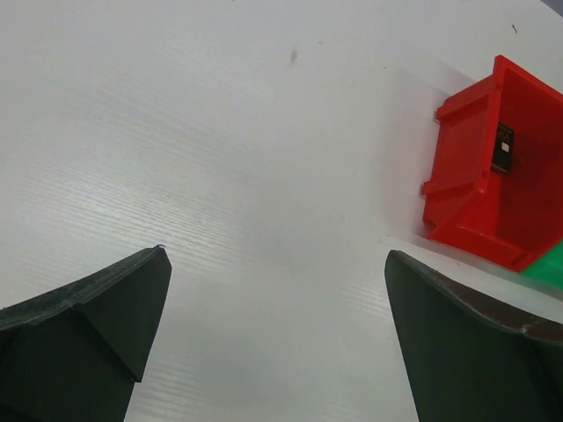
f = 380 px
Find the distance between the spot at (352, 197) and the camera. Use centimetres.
Roughly 36.1 cm.
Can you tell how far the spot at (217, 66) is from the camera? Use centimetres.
Roughly 33.2 cm.
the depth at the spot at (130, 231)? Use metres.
Roughly 0.289 m.
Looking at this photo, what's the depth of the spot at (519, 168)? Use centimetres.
Roughly 42.0 cm.
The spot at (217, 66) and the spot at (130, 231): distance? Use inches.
Roughly 6.2 in.
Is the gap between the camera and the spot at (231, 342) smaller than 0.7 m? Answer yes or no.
Yes.
